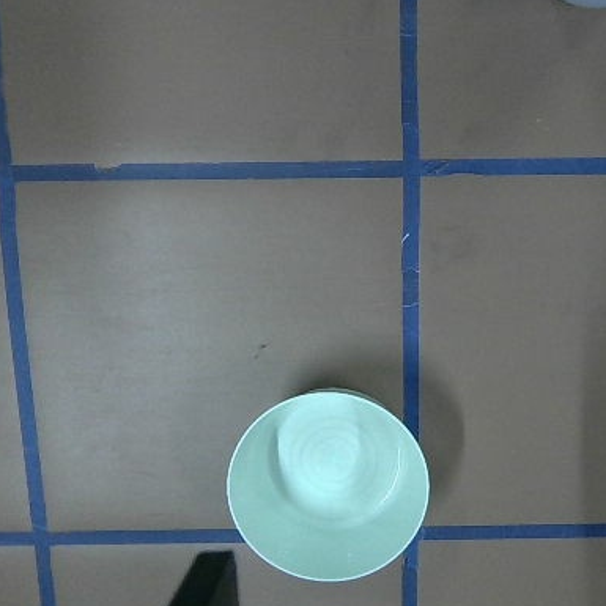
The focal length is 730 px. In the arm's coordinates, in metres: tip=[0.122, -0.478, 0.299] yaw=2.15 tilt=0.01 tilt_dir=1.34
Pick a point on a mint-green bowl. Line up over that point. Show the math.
Mint-green bowl: at (326, 476)
Where the gripper would land: (417, 333)
Gap right in the image ≈ -0.060 m
Gap up in the image ≈ -0.094 m
Image right, in the arm's axes = (cos(yaw), sin(yaw)) = (cos(2.15), sin(2.15)) = (-0.547, 0.837)
Image up, in the arm's axes = (-sin(yaw), cos(yaw)) = (-0.837, -0.547)
Move = gap right · image right + gap up · image up = -0.060 · (-0.547, 0.837) + (-0.094) · (-0.837, -0.547) = (0.111, 0.001) m
New position = tip + move = (0.122, -0.478) + (0.111, 0.001) = (0.233, -0.477) m
Length of the move = √(0.111² + 0.001²) = 0.111 m
Lined up to begin with (within 0.02 m)? 0.111 ≥ 0.02, so no
